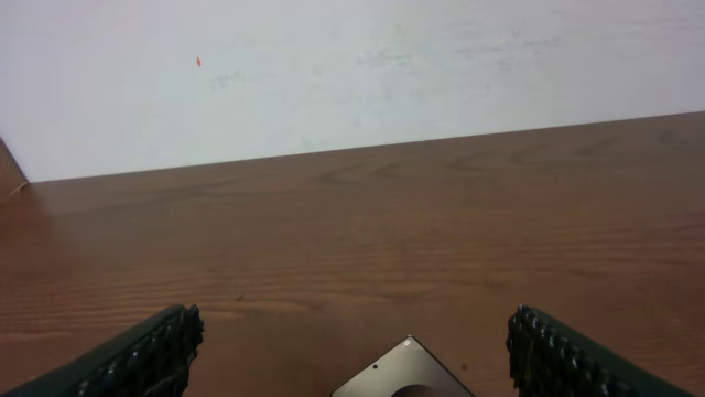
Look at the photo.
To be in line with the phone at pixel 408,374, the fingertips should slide 3.7 cm right.
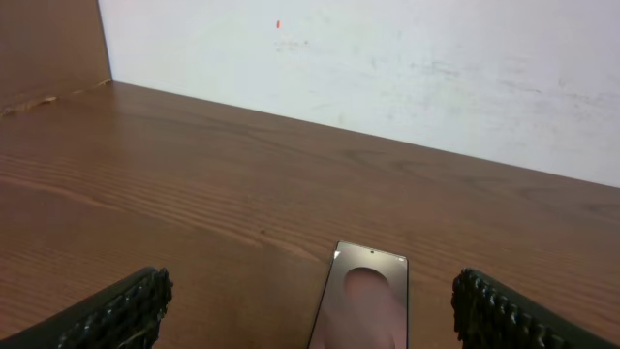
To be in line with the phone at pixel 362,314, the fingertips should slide 4.5 cm right.
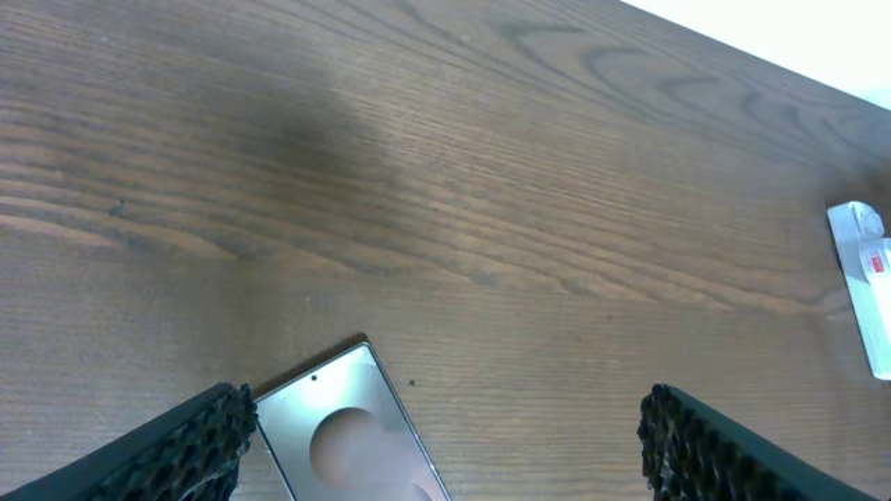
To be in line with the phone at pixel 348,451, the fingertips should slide 5.8 cm left.
